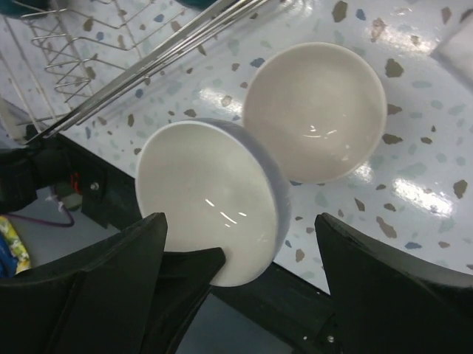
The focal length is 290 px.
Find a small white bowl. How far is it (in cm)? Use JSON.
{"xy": [315, 107], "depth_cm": 29.3}
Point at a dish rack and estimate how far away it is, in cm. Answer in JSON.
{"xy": [66, 46], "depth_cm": 44.5}
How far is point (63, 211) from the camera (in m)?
0.57
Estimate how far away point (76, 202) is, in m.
0.55
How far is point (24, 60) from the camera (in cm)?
47.7
